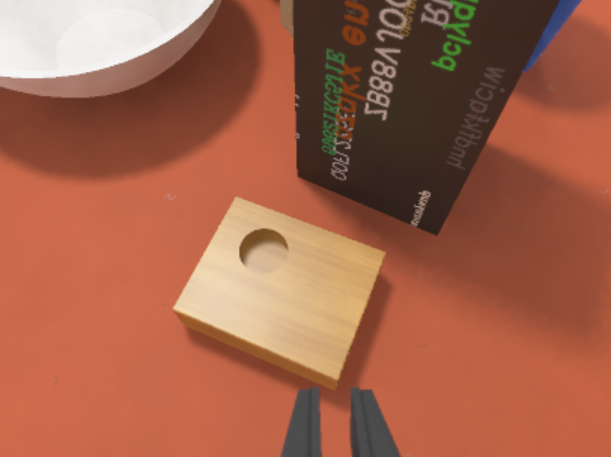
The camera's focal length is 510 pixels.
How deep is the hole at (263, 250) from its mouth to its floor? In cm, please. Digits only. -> 1
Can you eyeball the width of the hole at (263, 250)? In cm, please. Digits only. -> 2
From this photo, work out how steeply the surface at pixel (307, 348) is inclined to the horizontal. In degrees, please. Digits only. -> 0
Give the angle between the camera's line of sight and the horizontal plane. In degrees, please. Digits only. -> 63
